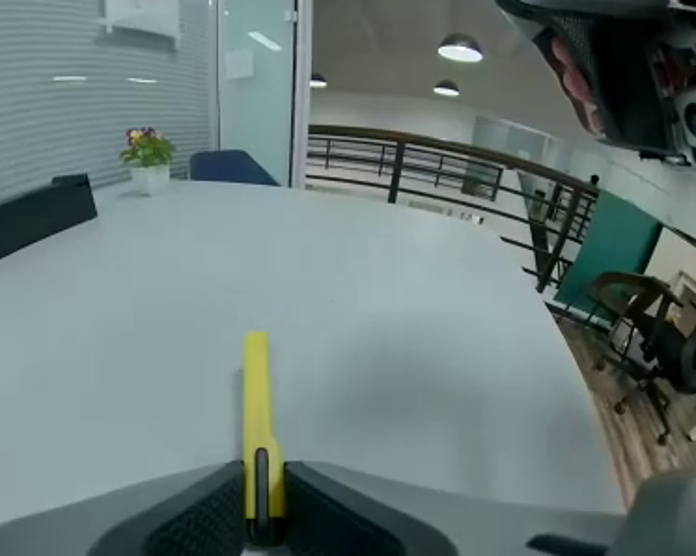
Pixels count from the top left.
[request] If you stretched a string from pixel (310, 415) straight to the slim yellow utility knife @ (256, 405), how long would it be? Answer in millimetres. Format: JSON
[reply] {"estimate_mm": 28}
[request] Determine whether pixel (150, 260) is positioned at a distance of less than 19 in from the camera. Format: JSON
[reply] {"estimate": true}
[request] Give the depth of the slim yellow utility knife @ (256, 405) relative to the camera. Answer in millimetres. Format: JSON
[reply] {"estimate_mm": 112}
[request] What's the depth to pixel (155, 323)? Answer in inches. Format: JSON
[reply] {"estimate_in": 6.2}
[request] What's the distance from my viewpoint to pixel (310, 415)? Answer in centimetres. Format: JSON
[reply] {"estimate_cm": 12.4}
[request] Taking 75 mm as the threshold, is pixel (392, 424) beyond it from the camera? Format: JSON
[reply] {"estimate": true}
